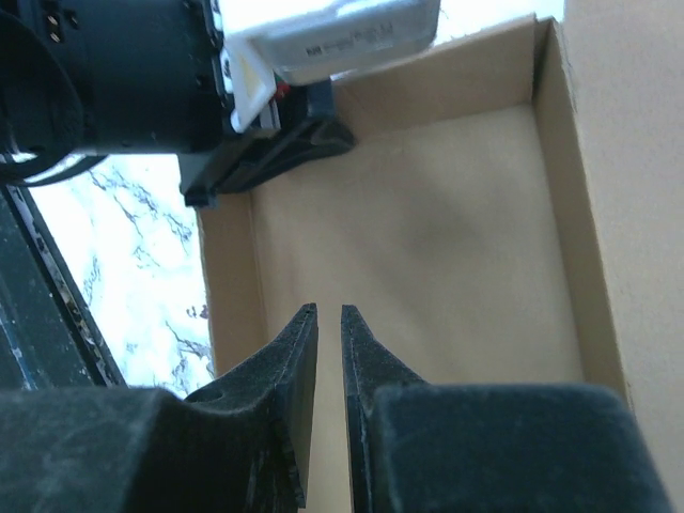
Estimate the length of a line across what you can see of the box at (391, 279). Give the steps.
Actual size ≈ 20.1 cm
Opposite edges: (213, 341), (591, 210)
Size in pixels = sqrt((591 - 213)^2 + (341 - 210)^2) = 400 px
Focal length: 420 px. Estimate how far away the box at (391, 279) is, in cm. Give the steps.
Distance from the camera = focal length * actual size / size in pixels = 420 * 20.1 / 400 = 21.1 cm
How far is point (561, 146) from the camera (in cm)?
18.7
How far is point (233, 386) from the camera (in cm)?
7.8
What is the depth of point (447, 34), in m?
0.24
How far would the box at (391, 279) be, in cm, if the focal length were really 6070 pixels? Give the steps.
Distance from the camera = focal length * actual size / size in pixels = 6070 * 20.1 / 400 = 305.0 cm
